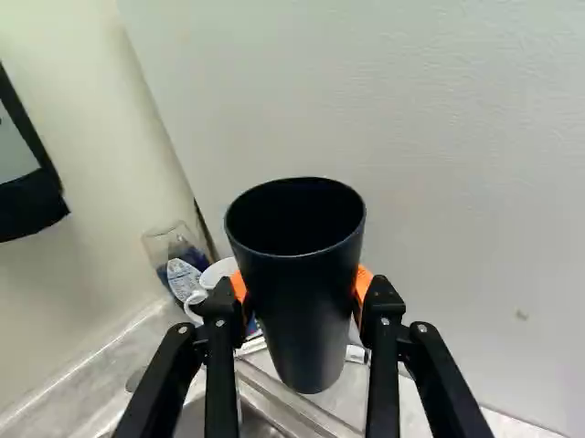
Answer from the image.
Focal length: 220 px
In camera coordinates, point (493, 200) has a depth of 17 cm.
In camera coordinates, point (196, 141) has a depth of 35 cm.
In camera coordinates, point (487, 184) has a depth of 17 cm.
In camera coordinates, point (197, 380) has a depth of 38 cm.
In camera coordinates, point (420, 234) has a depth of 22 cm.
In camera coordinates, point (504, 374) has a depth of 23 cm.
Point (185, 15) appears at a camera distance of 25 cm.
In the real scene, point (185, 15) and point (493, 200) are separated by 38 cm, point to point.
